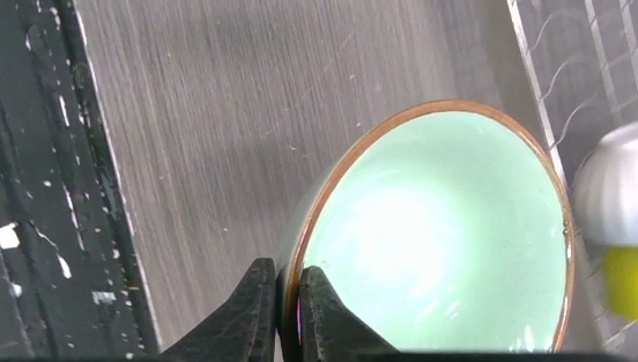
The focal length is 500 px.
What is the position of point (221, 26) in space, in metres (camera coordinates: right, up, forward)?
(-0.063, 0.099, 0.325)

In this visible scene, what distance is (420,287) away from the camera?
7.33 inches

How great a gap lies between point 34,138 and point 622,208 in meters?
0.372

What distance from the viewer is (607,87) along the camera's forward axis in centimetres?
49.6

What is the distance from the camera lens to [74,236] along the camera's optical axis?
28.2cm

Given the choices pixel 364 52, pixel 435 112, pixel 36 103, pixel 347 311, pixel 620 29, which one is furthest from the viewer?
pixel 620 29

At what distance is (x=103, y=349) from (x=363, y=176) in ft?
0.703

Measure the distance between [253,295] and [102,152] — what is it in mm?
220

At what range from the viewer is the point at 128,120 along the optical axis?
298 millimetres

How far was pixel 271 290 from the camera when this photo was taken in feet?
0.377

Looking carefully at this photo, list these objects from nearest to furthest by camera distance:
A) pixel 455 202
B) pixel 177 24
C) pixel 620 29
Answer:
1. pixel 455 202
2. pixel 177 24
3. pixel 620 29

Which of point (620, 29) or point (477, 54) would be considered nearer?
point (477, 54)

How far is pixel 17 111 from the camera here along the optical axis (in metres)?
0.271

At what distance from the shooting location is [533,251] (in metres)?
0.188

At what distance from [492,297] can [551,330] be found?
0.91 inches

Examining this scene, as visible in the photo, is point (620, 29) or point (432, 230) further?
point (620, 29)

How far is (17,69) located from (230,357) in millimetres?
264

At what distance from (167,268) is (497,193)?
208 mm

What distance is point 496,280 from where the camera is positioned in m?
0.192

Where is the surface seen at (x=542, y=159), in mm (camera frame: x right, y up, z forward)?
(76, 7, 173)

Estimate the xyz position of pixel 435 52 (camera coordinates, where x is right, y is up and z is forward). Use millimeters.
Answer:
(91, 100, 404)

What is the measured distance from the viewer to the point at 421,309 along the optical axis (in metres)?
0.186

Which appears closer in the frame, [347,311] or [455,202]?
[347,311]
